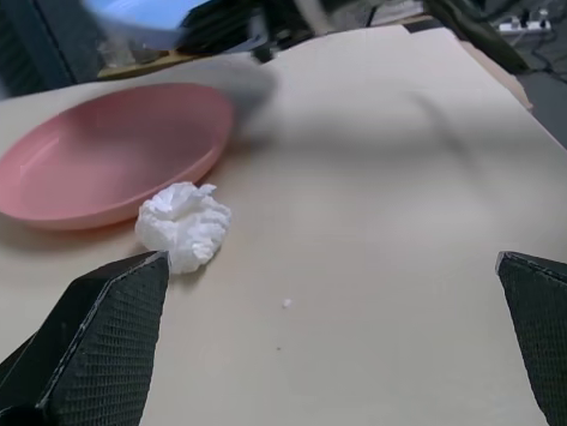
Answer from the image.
Operator: Could you estimate how far the point at column 465, row 87 is from the camera?
Robot: About 0.389 meters.
Operator: How much distance separates the camera from the point at column 523, row 225?
Robot: About 0.257 meters.
Operator: For the point at column 308, row 149 and the point at column 560, row 406, how much farther from the camera is the first?
Robot: About 0.276 meters.
Operator: For this image, determine the depth of the point at column 156, row 234.
Robot: About 0.267 meters.
